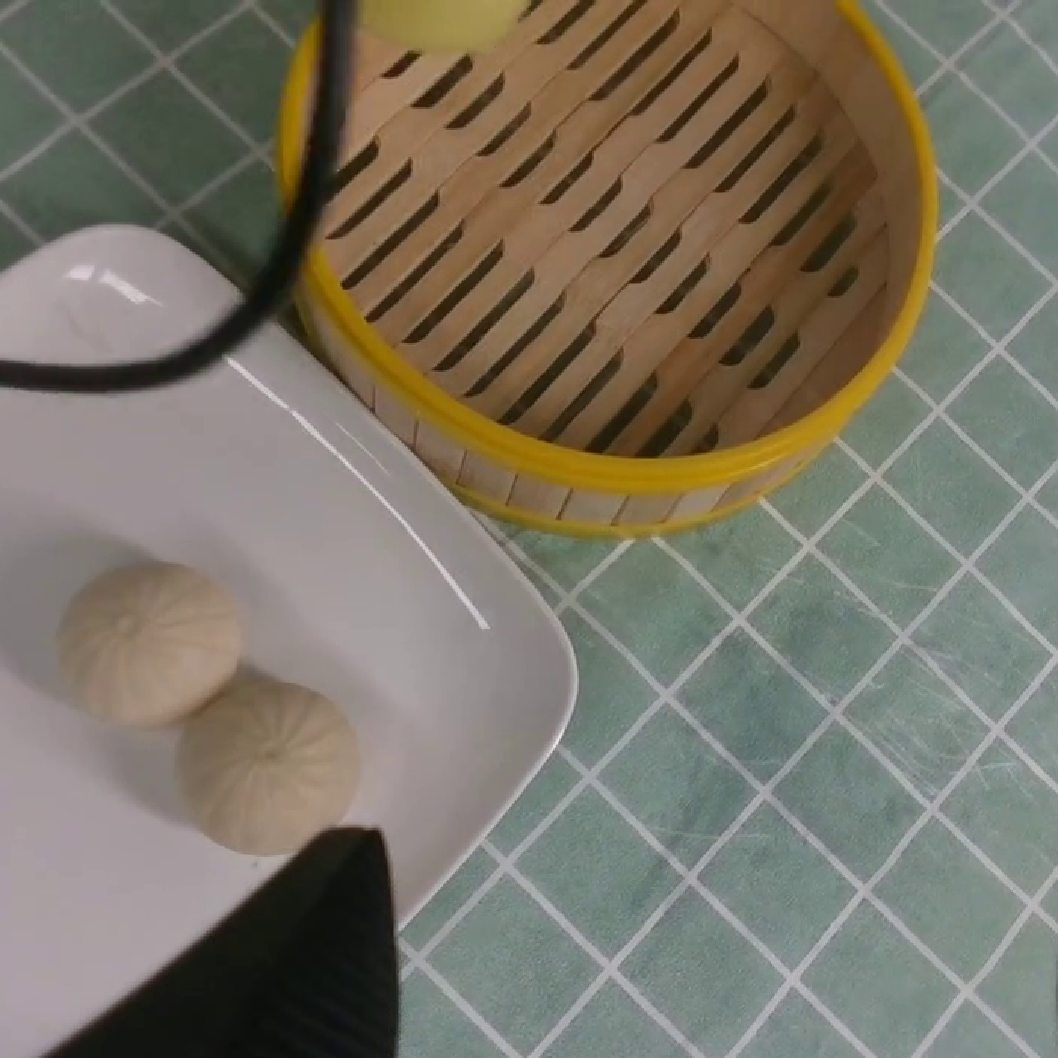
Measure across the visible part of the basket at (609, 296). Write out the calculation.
Physical span ≈ 20.8 cm
Edge pixels: (307, 266), (930, 266)
Span in the image = 930 - 307 = 623 px
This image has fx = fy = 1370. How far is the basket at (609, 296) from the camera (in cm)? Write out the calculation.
Distance = focal length · physical span / span in the image = 1370 · 20.8 / 623 = 45.7 cm
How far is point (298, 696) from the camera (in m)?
0.419
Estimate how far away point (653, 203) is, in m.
0.505
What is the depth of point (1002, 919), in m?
0.484
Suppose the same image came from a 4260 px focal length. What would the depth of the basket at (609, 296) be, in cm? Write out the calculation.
Distance = focal length · physical span / span in the image = 4260 · 20.8 / 623 = 142.2 cm
